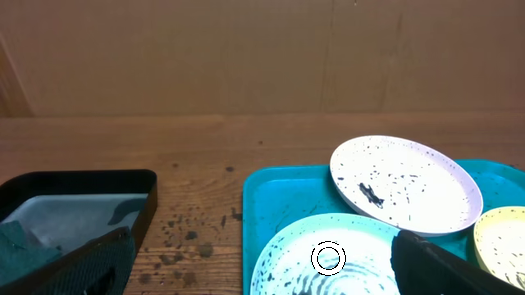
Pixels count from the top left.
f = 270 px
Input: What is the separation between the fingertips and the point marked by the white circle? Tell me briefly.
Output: My estimate: 20.7cm.
